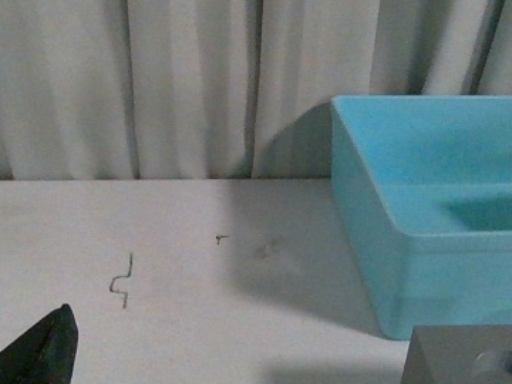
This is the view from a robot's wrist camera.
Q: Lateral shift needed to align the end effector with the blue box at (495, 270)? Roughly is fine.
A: Right: 6 in
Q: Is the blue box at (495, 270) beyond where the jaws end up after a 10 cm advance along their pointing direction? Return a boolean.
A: True
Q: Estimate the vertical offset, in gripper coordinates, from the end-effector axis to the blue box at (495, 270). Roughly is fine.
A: Down: 6 in
